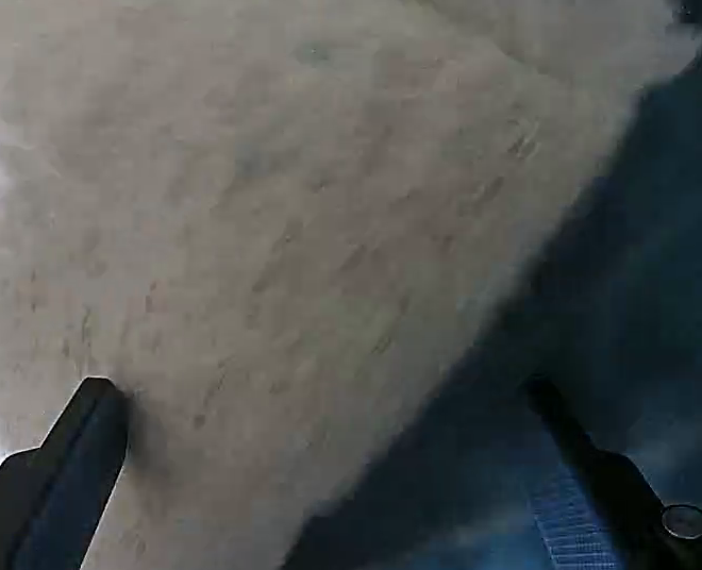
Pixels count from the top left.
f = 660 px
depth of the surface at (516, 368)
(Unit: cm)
Approximately 13.5 cm
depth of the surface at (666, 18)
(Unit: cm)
Approximately 9.6 cm
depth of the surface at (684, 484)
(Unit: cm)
Approximately 11.9 cm
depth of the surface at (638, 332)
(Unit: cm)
Approximately 11.7 cm
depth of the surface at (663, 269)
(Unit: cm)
Approximately 11.1 cm
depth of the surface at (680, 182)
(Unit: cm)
Approximately 10.4 cm
